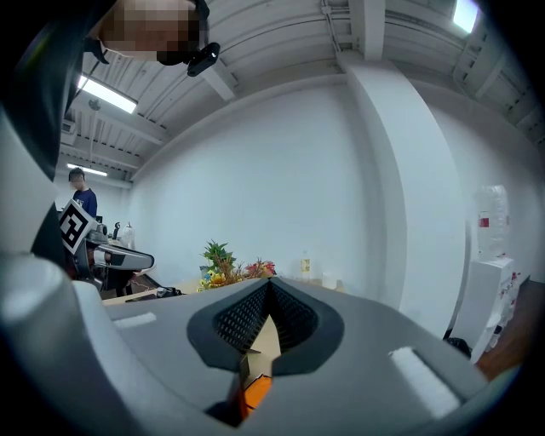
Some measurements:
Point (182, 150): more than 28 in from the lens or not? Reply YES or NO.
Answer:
YES.
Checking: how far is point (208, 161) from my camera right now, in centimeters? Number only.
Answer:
125.7
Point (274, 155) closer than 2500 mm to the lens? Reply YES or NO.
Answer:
YES.
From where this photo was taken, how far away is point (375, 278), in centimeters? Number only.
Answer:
68.6
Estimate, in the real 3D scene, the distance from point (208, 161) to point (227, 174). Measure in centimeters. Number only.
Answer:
36.3
